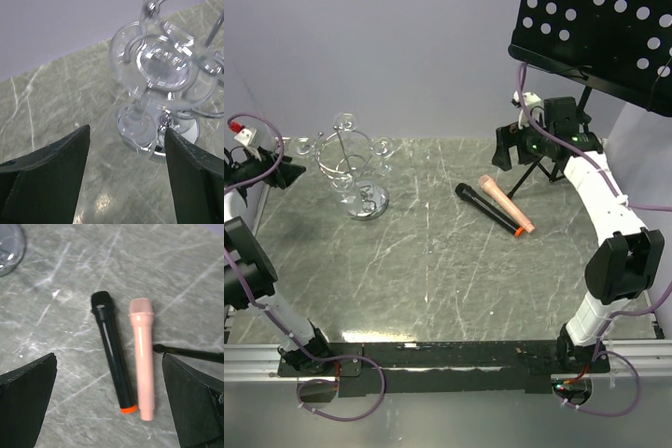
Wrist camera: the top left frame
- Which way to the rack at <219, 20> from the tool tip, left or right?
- Right.
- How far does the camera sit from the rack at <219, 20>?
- 0.172 m.
